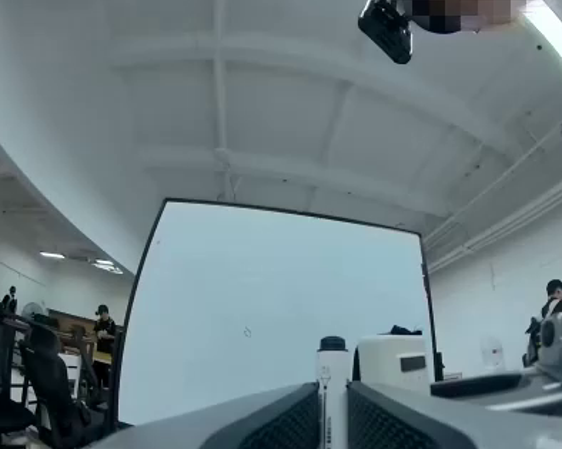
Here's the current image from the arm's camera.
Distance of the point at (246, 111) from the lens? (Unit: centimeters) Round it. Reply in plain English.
From the viewpoint of this photo, the point at (246, 111) is 278 centimeters away.
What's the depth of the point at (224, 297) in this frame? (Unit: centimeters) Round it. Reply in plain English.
The z-distance from the camera to the point at (224, 297) is 77 centimeters.
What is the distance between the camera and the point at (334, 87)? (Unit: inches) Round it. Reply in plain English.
The z-distance from the camera to the point at (334, 87) is 94 inches.
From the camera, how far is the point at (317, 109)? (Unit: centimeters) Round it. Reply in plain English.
The point at (317, 109) is at a depth of 263 centimeters.
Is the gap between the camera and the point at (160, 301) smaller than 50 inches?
Yep
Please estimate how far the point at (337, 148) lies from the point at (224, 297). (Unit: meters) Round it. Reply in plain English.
Going straight from the point at (337, 148) to the point at (224, 297) covers 2.80 meters.
